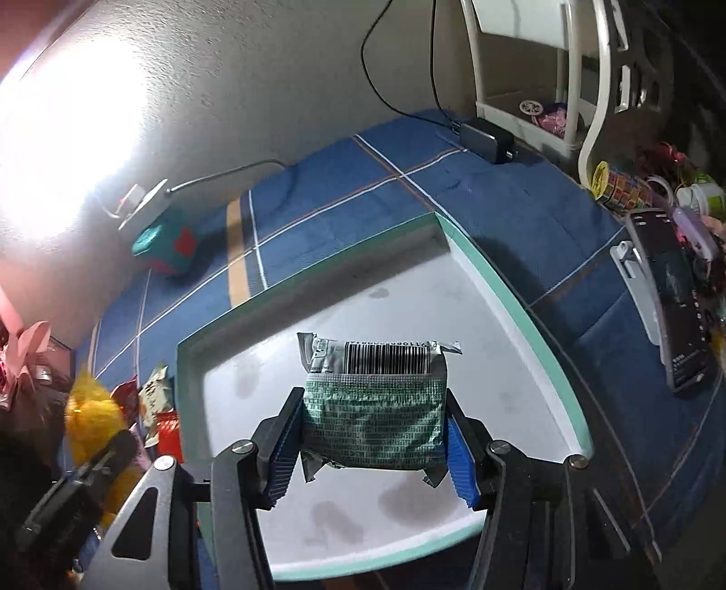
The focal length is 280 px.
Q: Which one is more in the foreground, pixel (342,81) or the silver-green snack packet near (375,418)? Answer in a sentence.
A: Depth-wise, of pixel (342,81) and the silver-green snack packet near (375,418), the nearer is the silver-green snack packet near (375,418).
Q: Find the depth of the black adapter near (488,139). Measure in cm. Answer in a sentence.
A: The black adapter near (488,139) has a depth from the camera of 26.9 centimetres.
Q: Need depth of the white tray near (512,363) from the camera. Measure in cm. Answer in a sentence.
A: The z-distance from the camera to the white tray near (512,363) is 18.5 centimetres.
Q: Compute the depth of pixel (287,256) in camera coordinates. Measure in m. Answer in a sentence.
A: Measured from the camera, pixel (287,256) is 0.291 metres away.
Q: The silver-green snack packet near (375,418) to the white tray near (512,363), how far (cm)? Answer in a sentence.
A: The silver-green snack packet near (375,418) and the white tray near (512,363) are 13.7 centimetres apart.
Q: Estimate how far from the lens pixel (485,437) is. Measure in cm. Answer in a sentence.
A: The camera is separated from pixel (485,437) by 7.8 centimetres.
